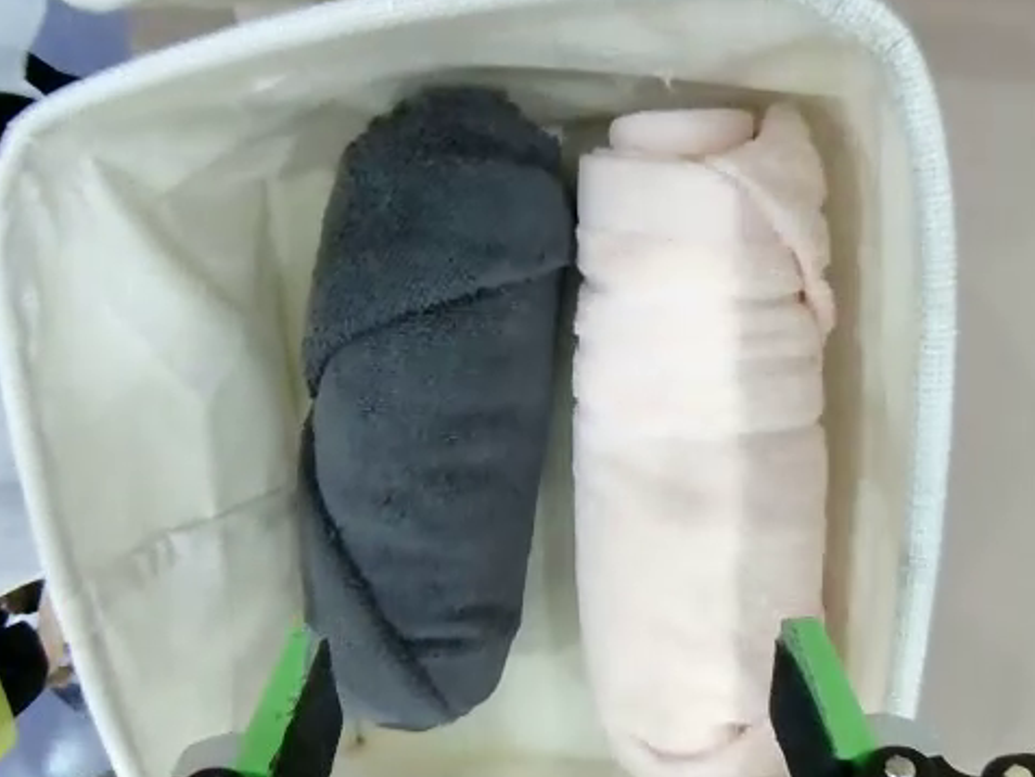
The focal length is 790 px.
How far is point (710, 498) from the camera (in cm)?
21.0
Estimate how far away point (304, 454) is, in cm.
25.0
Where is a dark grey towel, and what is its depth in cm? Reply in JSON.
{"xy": [450, 218], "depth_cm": 20.2}
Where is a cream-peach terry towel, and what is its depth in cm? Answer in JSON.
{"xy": [706, 304], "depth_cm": 19.6}
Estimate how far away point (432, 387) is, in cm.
21.7
